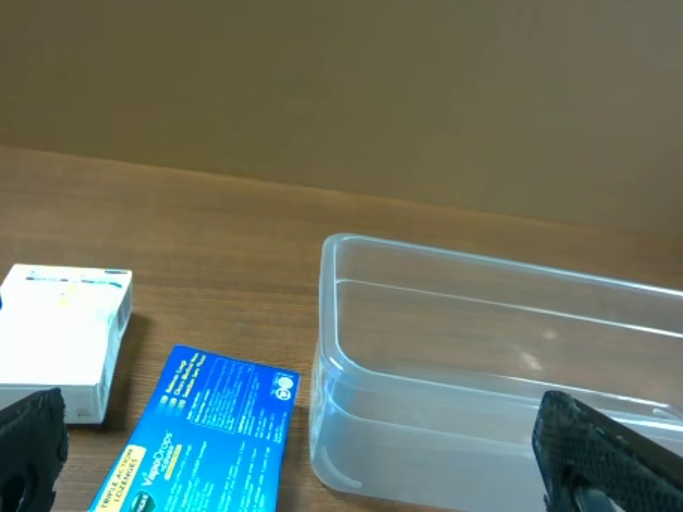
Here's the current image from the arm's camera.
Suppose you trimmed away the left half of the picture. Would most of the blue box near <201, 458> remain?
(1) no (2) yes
1
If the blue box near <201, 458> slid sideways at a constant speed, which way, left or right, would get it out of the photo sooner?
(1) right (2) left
2
